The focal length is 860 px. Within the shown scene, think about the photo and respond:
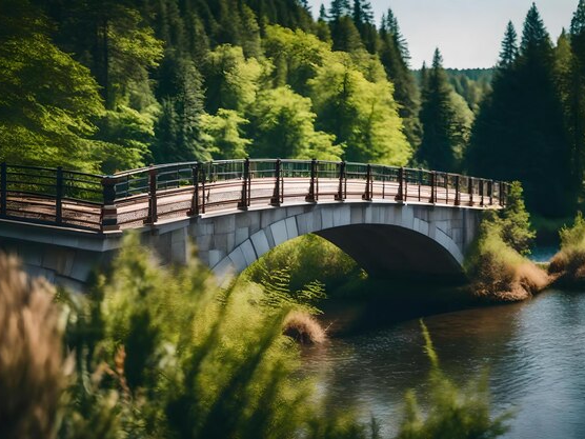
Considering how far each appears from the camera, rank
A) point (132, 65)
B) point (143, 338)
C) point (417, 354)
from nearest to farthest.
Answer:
point (143, 338) < point (417, 354) < point (132, 65)

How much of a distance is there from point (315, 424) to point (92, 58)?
41.5m

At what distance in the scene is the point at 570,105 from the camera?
6726cm

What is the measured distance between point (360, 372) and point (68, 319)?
18530 mm

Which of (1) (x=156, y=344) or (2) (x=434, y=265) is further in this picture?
(2) (x=434, y=265)

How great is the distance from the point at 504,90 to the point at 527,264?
37745 mm

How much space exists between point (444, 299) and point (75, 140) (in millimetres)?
16408

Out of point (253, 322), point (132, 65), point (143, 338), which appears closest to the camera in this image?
point (143, 338)

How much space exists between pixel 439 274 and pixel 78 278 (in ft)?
81.4

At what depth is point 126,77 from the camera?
47291 mm

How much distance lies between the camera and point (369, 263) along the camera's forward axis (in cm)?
3896

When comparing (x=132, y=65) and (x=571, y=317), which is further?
(x=132, y=65)

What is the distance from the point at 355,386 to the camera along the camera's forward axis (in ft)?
73.3

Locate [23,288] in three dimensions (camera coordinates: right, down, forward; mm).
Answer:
(-1606, 415, 5135)

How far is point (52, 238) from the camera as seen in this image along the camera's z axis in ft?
54.3

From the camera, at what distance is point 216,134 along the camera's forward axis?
198ft

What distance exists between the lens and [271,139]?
6352 centimetres

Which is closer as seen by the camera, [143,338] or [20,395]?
[20,395]

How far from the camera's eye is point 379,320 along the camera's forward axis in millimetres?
32028

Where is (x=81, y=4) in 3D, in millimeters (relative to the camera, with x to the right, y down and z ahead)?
(-11227, -11424, 45721)

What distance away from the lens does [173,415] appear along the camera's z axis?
6851 millimetres

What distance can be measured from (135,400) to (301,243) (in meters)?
30.1

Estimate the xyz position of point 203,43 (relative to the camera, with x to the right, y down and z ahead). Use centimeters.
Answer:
(-732, -1446, 7059)
